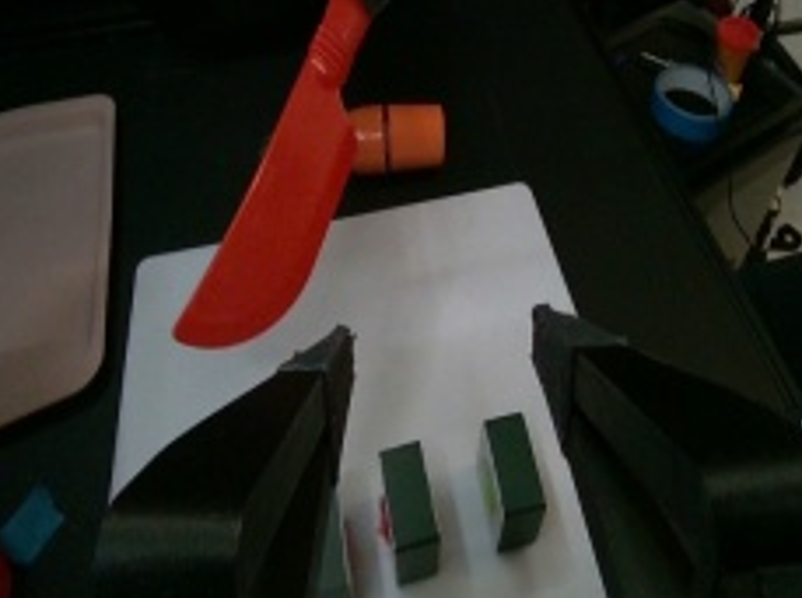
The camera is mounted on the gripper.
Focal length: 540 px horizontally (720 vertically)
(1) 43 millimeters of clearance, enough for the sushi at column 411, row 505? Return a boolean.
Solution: true
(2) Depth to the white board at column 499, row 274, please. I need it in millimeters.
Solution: It's 326 millimeters away.
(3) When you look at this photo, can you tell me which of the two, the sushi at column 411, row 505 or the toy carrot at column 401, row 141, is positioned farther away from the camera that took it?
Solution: The toy carrot sits farther back.
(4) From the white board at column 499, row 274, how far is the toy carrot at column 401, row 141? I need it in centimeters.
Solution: Best guess: 9.0 centimeters.
